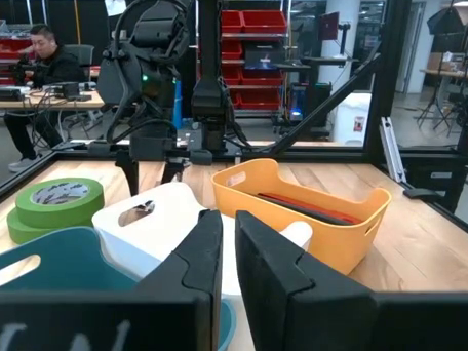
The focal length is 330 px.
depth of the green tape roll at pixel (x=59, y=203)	18 inches
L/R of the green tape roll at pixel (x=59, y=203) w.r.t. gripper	left
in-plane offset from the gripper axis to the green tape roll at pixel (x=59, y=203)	8 inches left / 6 inches down
